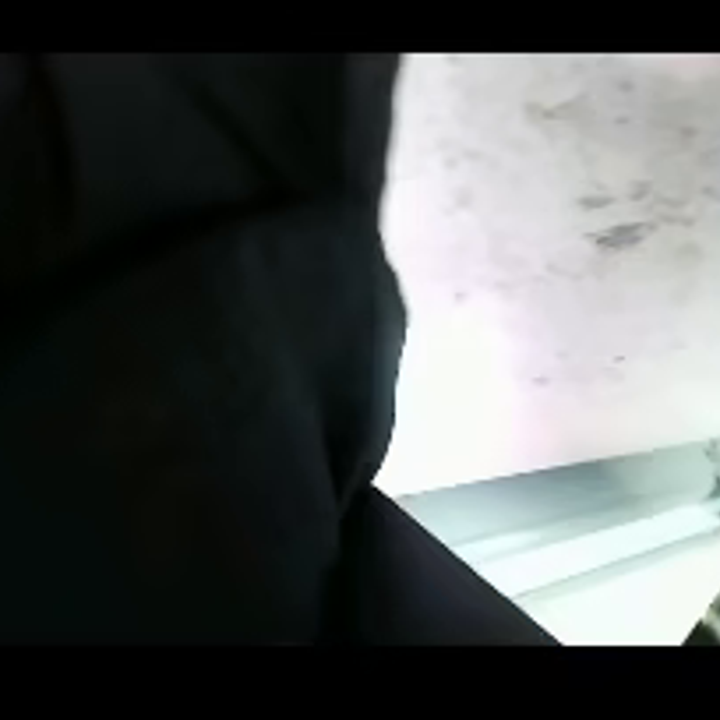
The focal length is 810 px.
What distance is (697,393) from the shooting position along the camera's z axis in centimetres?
47.4

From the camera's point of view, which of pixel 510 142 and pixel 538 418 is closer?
pixel 510 142

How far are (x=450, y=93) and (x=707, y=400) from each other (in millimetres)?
311

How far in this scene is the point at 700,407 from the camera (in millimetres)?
487

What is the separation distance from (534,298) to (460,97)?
0.349ft

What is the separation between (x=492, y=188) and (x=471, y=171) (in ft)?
0.047

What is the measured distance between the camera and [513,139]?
284 millimetres

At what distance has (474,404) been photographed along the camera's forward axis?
0.354 metres

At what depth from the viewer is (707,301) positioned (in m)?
0.423

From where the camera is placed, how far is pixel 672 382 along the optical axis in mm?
450

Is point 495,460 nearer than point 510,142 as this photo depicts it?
No

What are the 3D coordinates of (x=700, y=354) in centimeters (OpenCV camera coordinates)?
(18.4, -0.3, 45.0)

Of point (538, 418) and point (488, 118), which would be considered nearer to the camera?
point (488, 118)

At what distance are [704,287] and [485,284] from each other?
0.513 ft

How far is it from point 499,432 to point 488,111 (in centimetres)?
16.0

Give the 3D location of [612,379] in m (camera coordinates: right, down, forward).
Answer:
(0.126, 0.010, 0.411)

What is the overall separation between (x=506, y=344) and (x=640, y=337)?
3.84 inches

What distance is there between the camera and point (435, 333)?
31.4cm

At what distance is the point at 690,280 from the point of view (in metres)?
0.402

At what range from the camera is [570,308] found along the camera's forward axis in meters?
0.359

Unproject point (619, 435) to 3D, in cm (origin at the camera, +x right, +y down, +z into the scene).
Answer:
(14.1, 4.2, 44.8)
